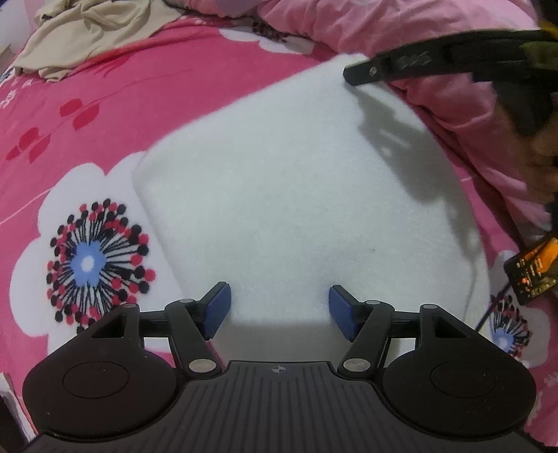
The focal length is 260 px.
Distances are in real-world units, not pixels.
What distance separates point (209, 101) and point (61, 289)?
24.8 centimetres

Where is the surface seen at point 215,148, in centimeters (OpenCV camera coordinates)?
(-4.0, -5.1, 15.7)

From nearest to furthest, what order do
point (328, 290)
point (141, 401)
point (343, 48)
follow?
1. point (141, 401)
2. point (328, 290)
3. point (343, 48)

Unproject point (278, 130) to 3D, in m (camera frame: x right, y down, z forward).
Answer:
(0.000, -0.064, 0.162)

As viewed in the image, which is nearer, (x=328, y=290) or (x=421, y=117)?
(x=328, y=290)

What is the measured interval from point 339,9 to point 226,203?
0.284 metres

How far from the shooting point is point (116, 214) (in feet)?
0.658

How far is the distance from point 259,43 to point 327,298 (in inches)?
15.78

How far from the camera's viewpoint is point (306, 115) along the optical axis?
0.166 metres

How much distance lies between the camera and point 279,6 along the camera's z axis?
281 mm

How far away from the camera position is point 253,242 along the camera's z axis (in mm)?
145

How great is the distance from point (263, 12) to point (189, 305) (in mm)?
434

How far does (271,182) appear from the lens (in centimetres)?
15.6

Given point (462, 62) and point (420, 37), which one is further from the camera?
point (420, 37)

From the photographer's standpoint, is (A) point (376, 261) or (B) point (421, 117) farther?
(B) point (421, 117)

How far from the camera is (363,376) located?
0.190 feet

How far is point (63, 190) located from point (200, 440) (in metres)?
0.277

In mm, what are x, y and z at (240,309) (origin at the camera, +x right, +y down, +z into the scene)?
(-20, 43, 134)

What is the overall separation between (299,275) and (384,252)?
54 millimetres

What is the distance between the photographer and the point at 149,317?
8.3cm

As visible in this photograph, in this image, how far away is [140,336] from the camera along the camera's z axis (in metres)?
0.071

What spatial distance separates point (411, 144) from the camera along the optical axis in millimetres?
167

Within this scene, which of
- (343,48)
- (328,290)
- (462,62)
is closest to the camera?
(462,62)
